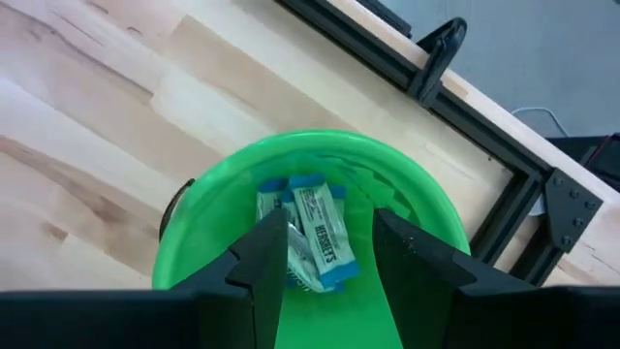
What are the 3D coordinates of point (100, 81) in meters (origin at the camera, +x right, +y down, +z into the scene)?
(-0.179, -0.078, 0.270)

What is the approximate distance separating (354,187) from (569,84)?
136.4 cm

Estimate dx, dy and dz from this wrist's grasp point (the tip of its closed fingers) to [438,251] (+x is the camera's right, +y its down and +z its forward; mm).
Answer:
(20, 0, -36)

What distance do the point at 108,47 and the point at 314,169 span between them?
205mm

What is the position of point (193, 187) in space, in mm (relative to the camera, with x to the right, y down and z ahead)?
(-53, 7, 145)

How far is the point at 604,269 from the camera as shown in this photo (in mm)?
322

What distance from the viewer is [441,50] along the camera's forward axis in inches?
10.48

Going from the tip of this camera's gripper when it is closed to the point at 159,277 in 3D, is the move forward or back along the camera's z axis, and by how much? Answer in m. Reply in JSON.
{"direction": "forward", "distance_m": 0.045}

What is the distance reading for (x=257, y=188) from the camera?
0.267m

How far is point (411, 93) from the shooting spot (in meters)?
0.270

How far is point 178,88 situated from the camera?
27.6 cm

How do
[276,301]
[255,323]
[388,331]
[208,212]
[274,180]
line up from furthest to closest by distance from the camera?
[274,180], [388,331], [208,212], [276,301], [255,323]

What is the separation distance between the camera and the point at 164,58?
27.3cm

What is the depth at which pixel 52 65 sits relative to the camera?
265mm

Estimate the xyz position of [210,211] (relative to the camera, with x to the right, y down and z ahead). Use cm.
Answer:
(-5.4, 2.2, 17.5)

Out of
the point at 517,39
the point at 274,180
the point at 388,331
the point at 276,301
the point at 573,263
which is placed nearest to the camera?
the point at 276,301

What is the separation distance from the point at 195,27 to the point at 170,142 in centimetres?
10.2

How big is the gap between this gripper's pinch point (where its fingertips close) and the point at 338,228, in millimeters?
153

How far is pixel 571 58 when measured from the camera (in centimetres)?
117.6

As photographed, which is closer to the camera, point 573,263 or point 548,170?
point 548,170

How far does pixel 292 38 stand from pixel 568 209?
29.9 centimetres

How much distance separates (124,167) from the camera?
277 millimetres

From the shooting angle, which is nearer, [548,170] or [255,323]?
[255,323]

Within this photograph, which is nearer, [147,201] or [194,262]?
[194,262]

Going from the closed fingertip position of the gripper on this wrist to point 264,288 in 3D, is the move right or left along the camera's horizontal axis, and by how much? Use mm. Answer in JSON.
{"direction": "left", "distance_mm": 20}

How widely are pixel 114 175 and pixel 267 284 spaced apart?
0.855ft

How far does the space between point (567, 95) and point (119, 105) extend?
148.3cm
